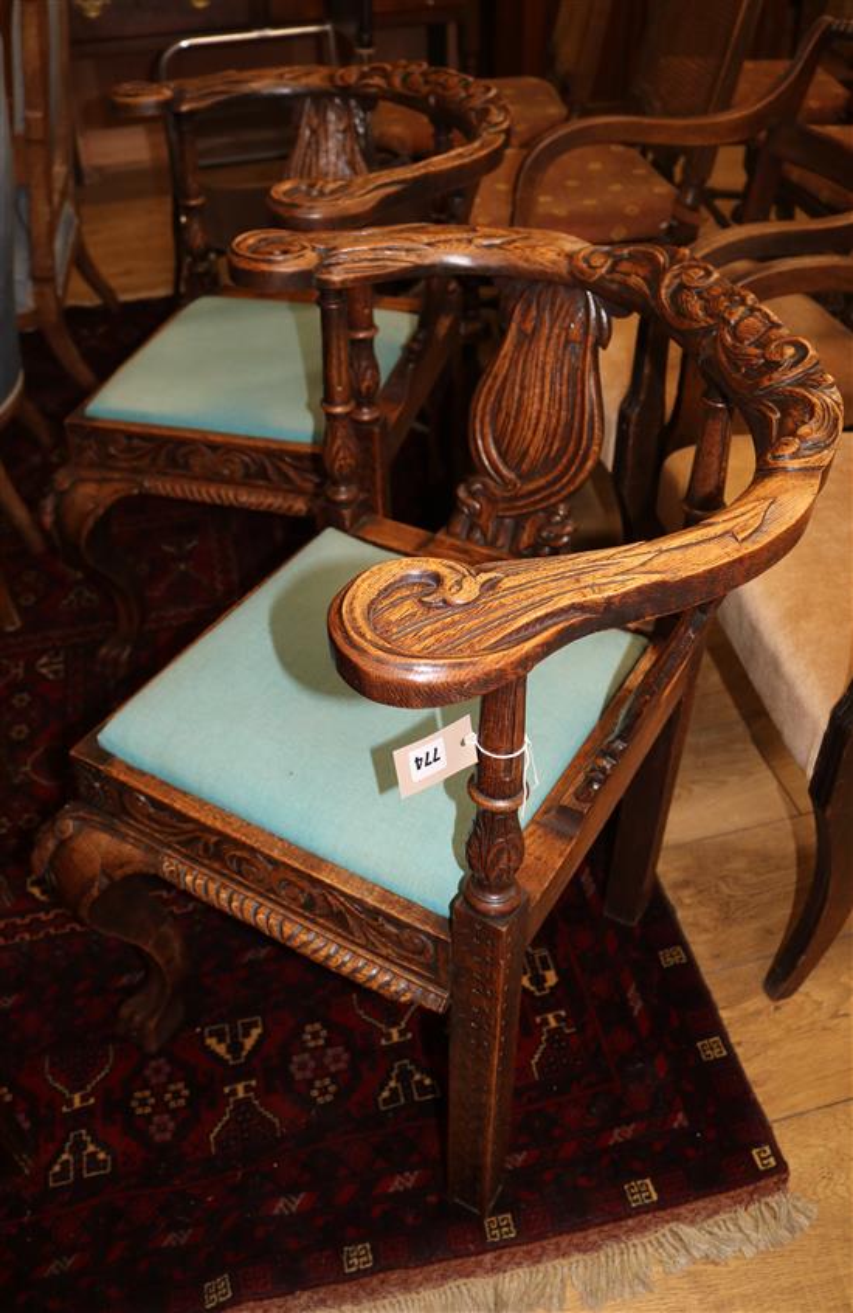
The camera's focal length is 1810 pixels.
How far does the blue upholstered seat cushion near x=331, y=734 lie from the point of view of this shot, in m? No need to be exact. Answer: Approx. 1.95 m
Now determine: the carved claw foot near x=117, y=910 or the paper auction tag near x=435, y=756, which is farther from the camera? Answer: The carved claw foot
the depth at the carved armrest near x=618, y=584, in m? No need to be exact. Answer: Approx. 1.56 m
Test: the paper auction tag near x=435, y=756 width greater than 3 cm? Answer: Yes
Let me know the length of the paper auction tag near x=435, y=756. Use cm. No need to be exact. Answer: Approx. 8 cm
